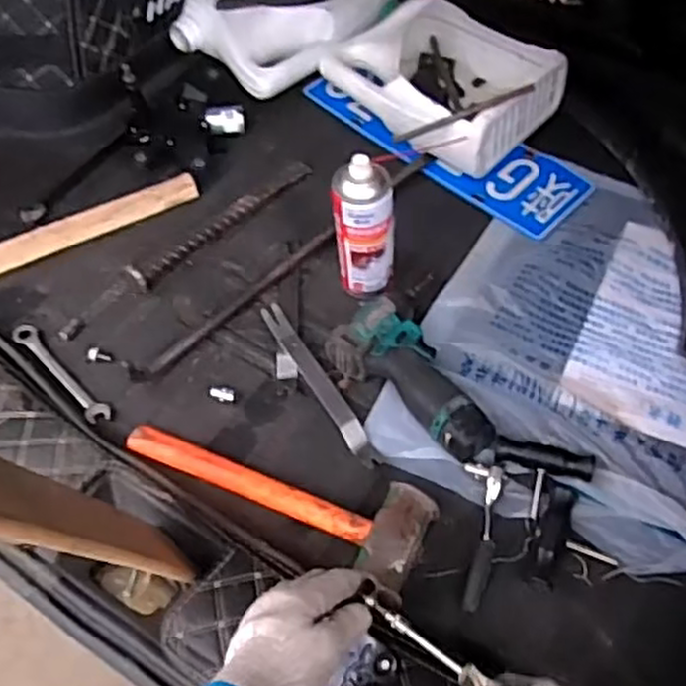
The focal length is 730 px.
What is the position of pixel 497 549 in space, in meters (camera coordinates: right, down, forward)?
(0.150, 0.200, 0.697)

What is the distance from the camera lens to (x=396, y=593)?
641 millimetres

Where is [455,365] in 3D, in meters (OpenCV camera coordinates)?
(0.127, 0.026, 0.811)

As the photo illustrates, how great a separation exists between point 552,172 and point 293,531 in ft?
1.932

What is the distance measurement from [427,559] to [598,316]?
351mm

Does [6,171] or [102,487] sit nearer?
[102,487]

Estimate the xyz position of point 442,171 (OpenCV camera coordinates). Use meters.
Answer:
(0.135, -0.230, 0.979)

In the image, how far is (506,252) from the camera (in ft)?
2.952

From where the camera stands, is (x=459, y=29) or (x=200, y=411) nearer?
(x=200, y=411)

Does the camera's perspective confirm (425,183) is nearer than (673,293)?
No

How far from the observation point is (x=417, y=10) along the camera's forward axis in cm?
106.3

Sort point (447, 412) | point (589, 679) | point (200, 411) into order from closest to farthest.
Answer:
point (589, 679)
point (447, 412)
point (200, 411)

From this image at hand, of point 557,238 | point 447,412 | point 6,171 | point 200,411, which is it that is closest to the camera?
point 447,412

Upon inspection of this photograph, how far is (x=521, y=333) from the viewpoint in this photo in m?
0.836

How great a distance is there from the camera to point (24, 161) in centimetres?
101.2

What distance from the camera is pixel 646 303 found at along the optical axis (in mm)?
845

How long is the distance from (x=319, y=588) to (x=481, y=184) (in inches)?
24.02

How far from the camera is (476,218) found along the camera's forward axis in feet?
3.101

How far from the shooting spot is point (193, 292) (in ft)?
2.944

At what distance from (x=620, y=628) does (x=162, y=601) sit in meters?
0.427

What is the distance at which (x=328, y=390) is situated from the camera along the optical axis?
0.797 meters

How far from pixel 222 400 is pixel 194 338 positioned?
0.100 meters

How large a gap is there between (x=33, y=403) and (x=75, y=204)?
1.038 feet
